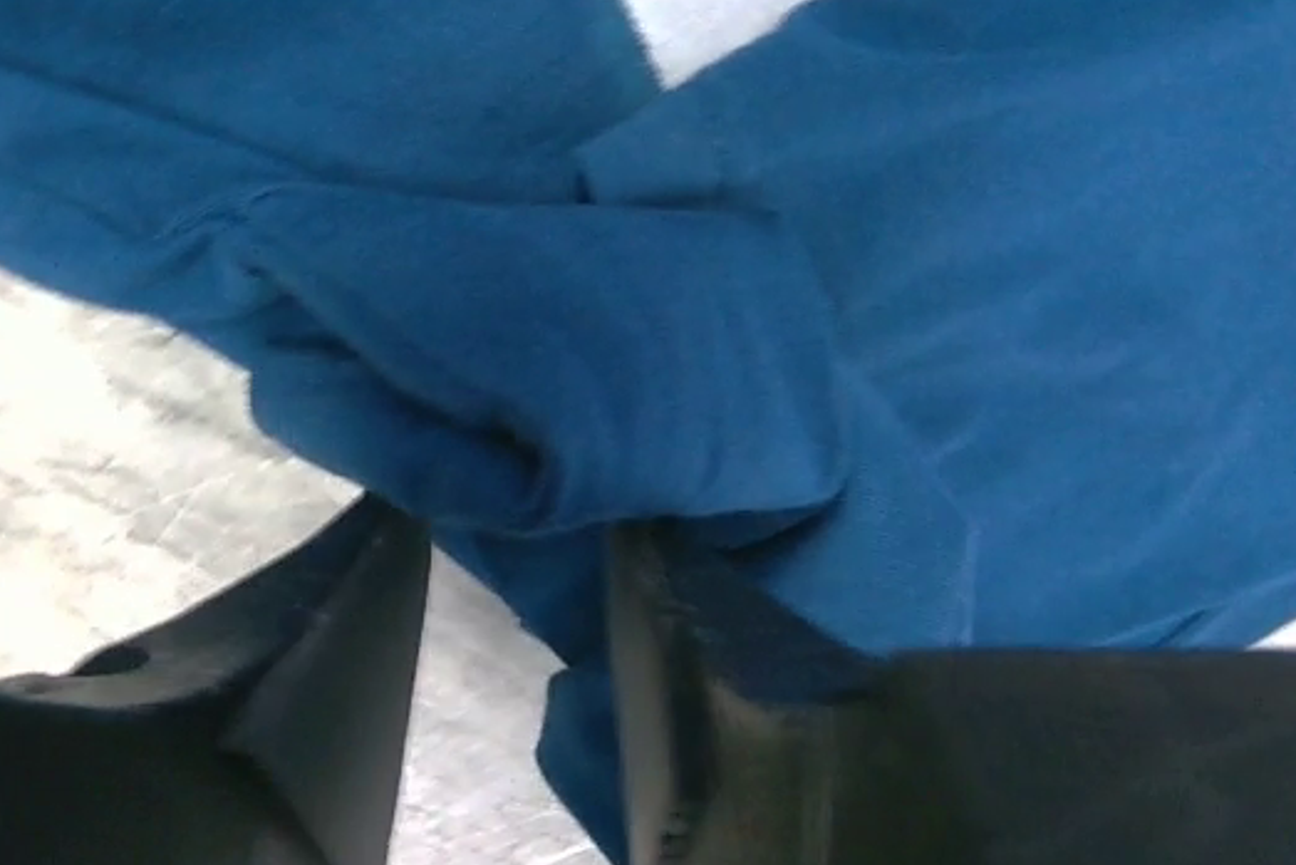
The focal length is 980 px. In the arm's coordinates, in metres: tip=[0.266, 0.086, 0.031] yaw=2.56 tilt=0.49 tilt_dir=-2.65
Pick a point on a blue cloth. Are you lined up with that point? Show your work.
Blue cloth: pixel (923, 306)
Where the gripper would land: (490, 424)
Error right in the picture: about 0.071 m
Error up in the picture: about 0.019 m
Picture right, in the arm's axes = (cos(yaw), sin(yaw)) = (cos(2.56), sin(2.56)) = (-0.836, 0.549)
Picture up, in the arm's axes = (-sin(yaw), cos(yaw)) = (-0.549, -0.836)
Move = error right * picture right + error up * picture up = 0.071 * (-0.836, 0.549) + 0.019 * (-0.549, -0.836) = (-0.070, 0.023) m
Goal = tip + move = (0.266, 0.086) + (-0.070, 0.023) = (0.196, 0.109) m
Distance to move = sqrt((-0.070)^2 + 0.023^2) = 0.074 m
Lined up (within 0.02 m)? 0.074 >= 0.02, so no
